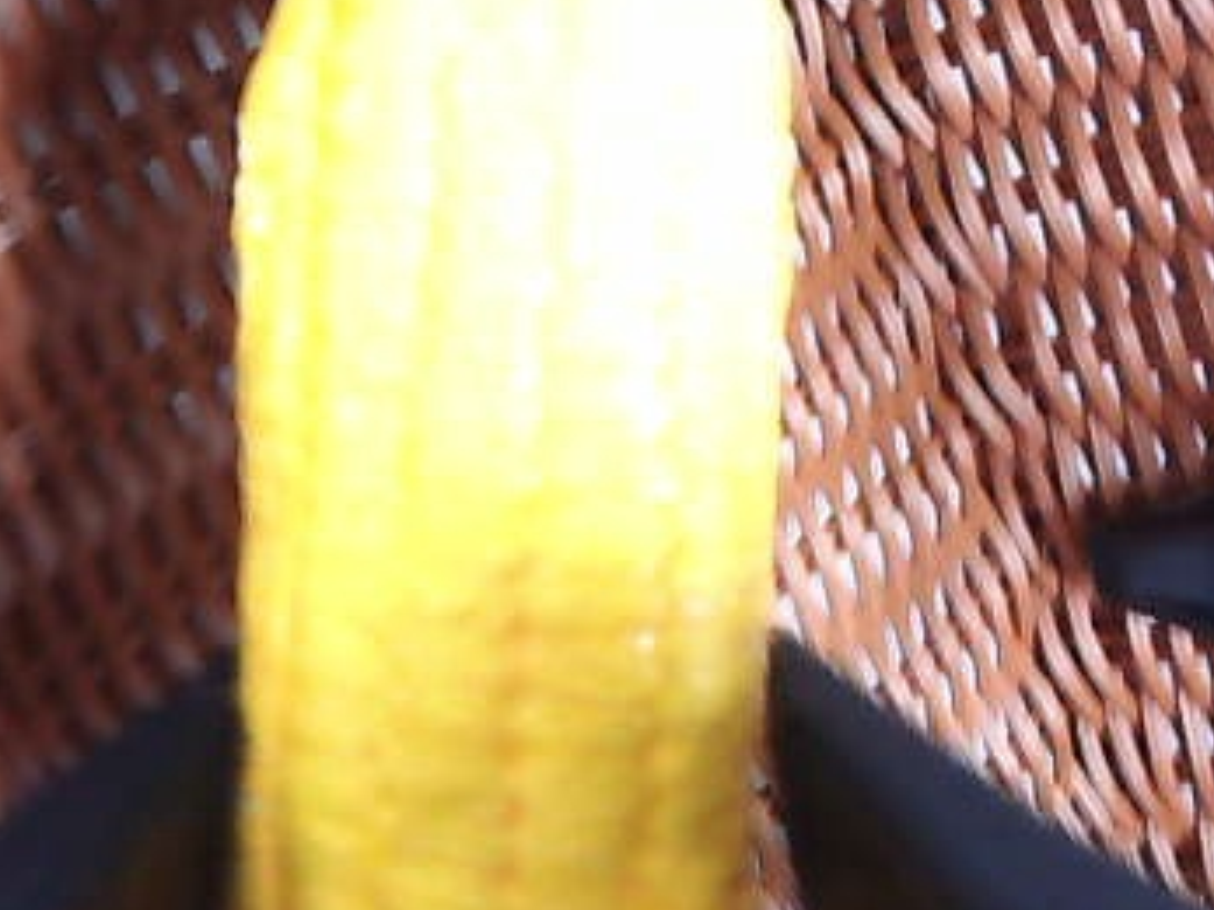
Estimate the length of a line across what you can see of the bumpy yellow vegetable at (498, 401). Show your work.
Real size ≈ 4.3 cm
Edges: (239, 392), (781, 411)
Apparent size = √((781 - 239)² + (411 - 392)²) = 542 px
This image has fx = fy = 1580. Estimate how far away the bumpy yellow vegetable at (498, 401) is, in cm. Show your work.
Distance from the camera = focal length × real size / apparent size = 1580 × 4.3 / 542 = 12.5 cm
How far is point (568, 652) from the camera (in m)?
0.121
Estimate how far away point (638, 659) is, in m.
0.122
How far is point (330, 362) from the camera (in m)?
0.122
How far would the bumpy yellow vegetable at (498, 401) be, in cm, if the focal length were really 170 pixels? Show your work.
Distance from the camera = focal length × real size / apparent size = 170 × 4.3 / 542 = 1.3 cm
